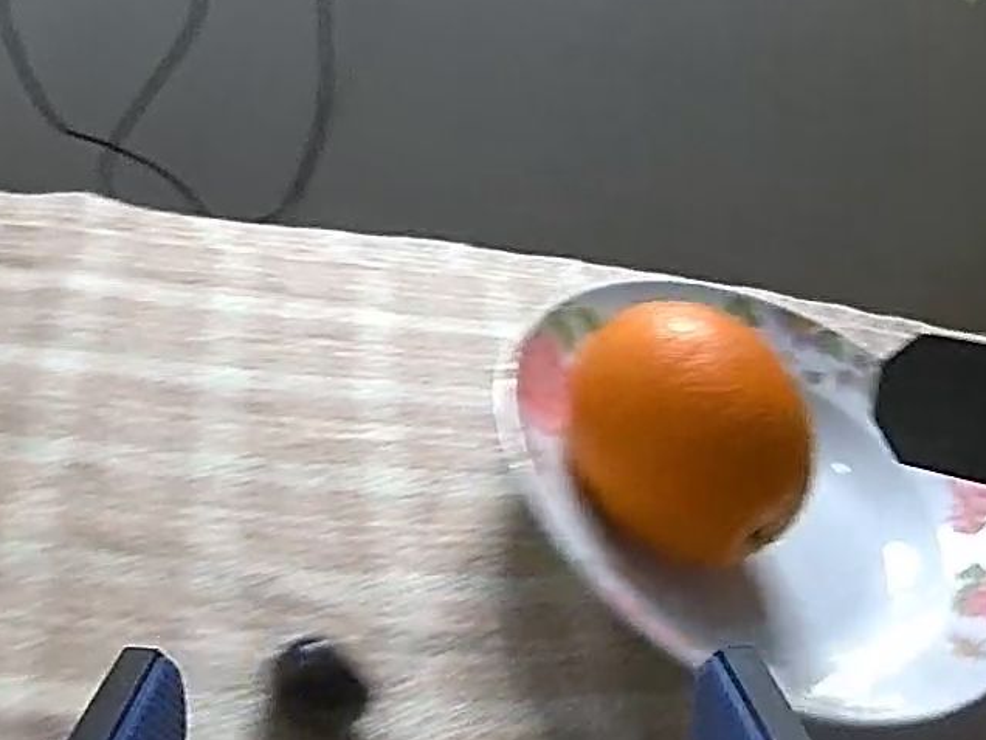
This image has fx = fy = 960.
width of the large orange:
6.2 centimeters
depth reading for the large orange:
22.8 centimeters
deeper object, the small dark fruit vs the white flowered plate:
the white flowered plate
